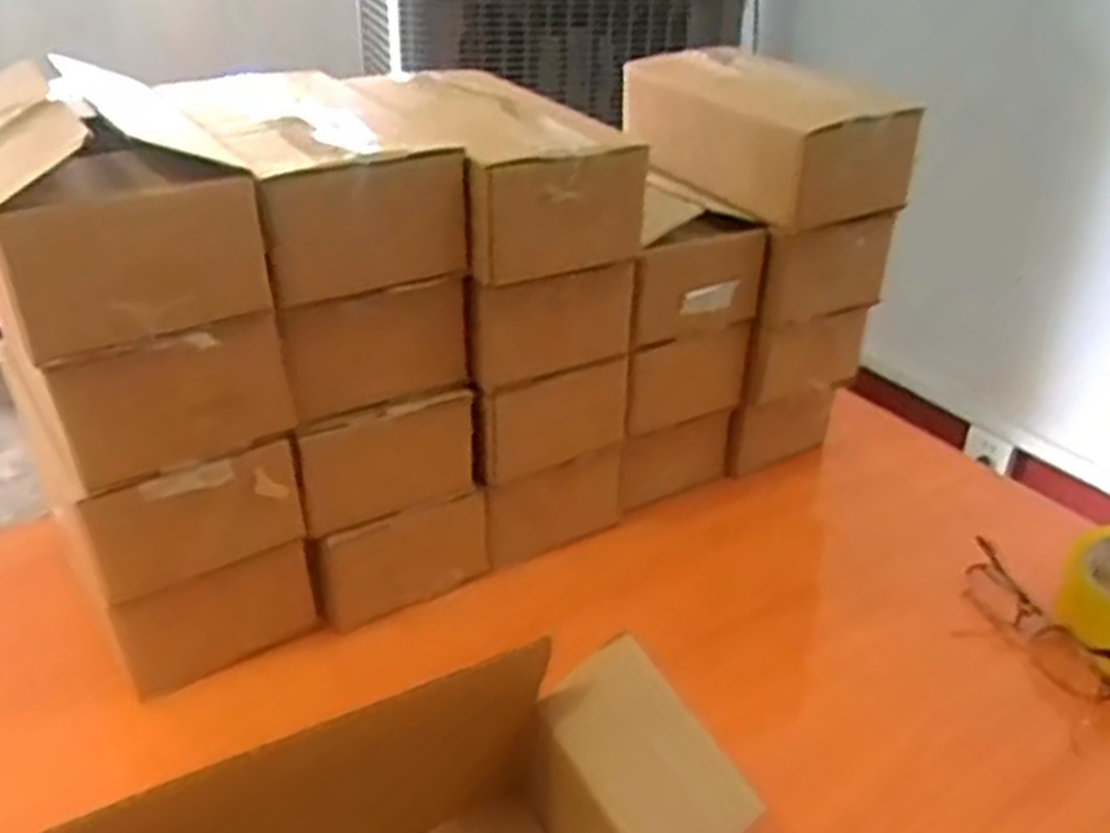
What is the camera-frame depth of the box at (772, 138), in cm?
74.9
